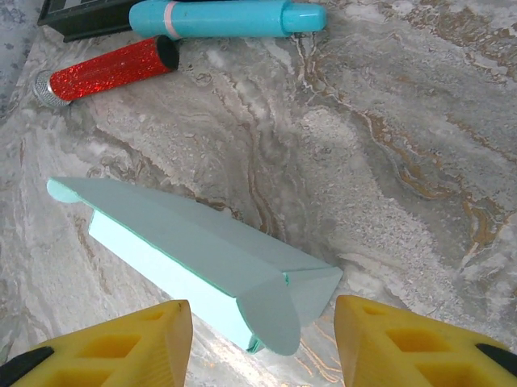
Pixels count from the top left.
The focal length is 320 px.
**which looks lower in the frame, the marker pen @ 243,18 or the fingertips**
the fingertips

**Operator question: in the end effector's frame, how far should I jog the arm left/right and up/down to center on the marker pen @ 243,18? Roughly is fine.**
left 2 cm / up 10 cm

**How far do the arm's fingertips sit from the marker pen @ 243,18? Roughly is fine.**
29 cm

